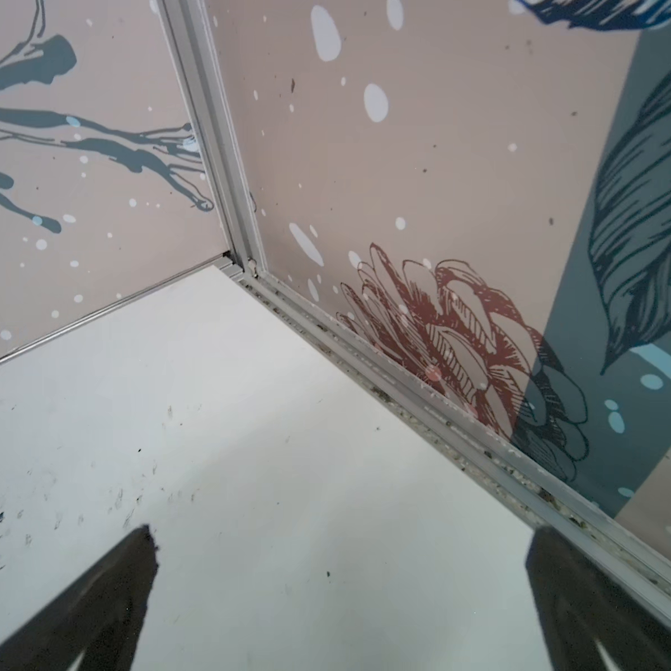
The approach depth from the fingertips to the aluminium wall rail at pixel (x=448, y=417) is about 224 mm.
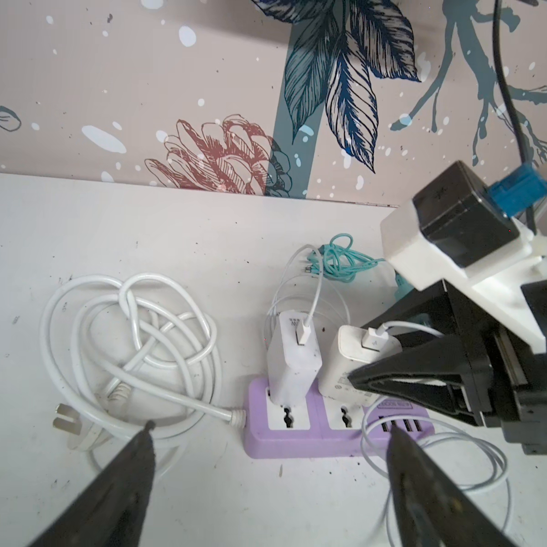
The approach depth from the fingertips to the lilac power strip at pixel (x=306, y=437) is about 92 mm.
